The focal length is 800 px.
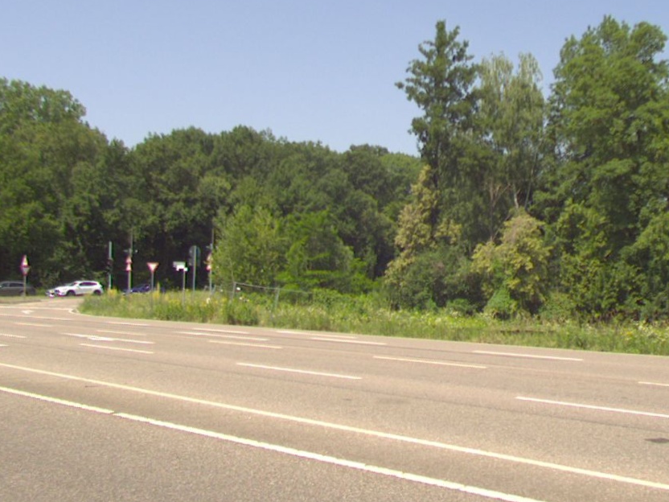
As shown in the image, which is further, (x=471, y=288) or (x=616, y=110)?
(x=471, y=288)

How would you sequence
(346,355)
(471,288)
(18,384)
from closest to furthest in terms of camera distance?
(18,384)
(346,355)
(471,288)

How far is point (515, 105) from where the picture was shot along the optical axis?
64.0 meters

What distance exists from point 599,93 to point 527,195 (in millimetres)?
19799

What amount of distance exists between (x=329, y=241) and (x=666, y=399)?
52942 mm

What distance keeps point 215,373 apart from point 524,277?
1620 inches

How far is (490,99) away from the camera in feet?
225

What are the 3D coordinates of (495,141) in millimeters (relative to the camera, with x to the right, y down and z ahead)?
(14028, -9165, 68197)

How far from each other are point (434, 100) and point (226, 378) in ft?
175

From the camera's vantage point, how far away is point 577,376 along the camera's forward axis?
551 inches

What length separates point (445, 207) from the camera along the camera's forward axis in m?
61.3

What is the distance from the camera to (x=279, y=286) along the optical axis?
60.1 meters

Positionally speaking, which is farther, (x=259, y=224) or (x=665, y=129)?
(x=259, y=224)

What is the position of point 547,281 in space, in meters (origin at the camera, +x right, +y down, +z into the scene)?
(15.16, 2.05, 55.72)

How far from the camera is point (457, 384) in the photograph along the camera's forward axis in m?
12.3

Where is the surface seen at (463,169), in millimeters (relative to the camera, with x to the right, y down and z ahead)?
(9805, -5982, 59798)

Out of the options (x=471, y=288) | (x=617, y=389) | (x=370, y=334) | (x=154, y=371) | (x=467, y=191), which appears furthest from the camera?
(x=467, y=191)

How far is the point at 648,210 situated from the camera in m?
47.5

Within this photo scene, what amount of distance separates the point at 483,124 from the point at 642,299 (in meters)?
19.5

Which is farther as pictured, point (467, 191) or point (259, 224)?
point (467, 191)

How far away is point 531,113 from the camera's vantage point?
69013mm

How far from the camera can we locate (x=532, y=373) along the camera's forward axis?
14.2m

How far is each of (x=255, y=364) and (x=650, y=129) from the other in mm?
43391
